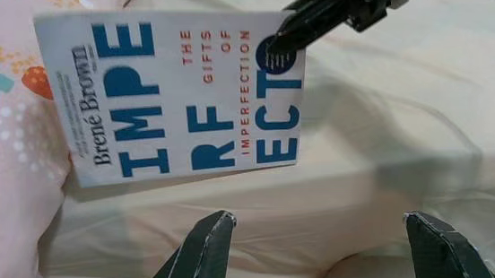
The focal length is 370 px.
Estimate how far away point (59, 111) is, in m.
0.259
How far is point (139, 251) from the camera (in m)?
0.325
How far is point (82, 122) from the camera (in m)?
0.266
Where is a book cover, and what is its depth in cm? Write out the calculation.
Pixel: (180, 96)
Opposite edges: (55, 101), (303, 79)
Apparent size = sqrt((303 - 55)**2 + (101 - 79)**2) = 249 px
True size ~ 18.4 cm
Depth = focal length * true size / apparent size = 370 * 18.4 / 249 = 27.3 cm
